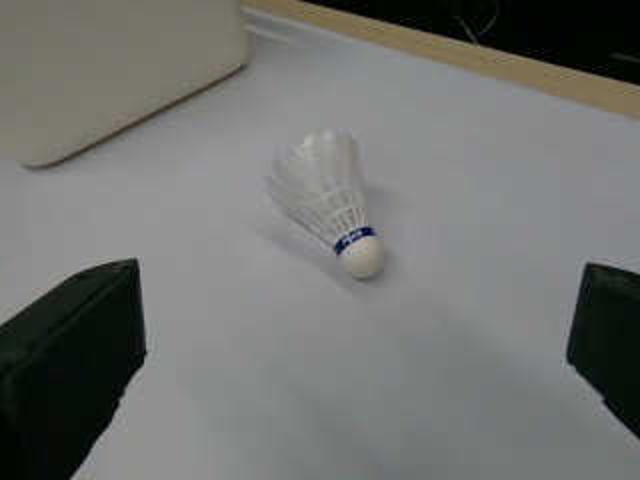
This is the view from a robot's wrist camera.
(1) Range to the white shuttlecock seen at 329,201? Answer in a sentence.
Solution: Looking through the camera, the white shuttlecock seen at 329,201 is about 0.241 meters away.
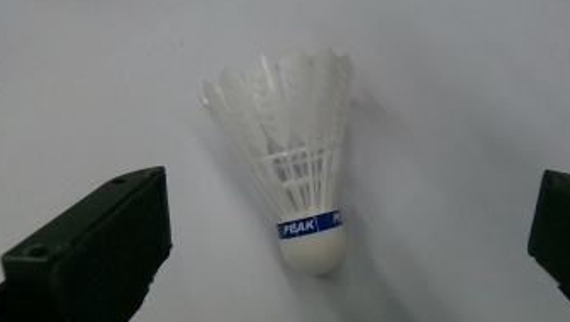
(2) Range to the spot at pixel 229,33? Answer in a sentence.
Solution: Looking through the camera, the spot at pixel 229,33 is about 0.204 meters away.
